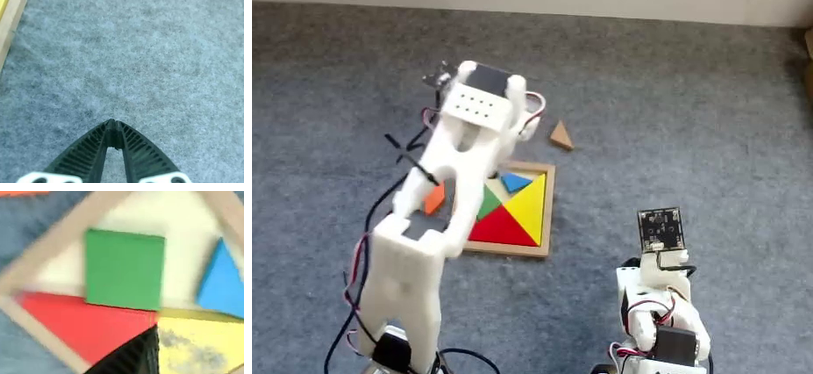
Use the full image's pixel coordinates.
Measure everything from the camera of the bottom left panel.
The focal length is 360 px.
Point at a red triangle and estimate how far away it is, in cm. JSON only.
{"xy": [85, 327], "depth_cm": 17.9}
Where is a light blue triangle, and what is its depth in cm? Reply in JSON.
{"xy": [226, 286], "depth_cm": 16.7}
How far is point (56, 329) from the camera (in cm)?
18.1
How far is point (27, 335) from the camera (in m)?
0.193
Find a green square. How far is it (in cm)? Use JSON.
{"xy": [125, 270], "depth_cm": 16.5}
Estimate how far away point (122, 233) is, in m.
0.162
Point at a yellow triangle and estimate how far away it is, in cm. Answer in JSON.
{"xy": [229, 347], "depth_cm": 18.3}
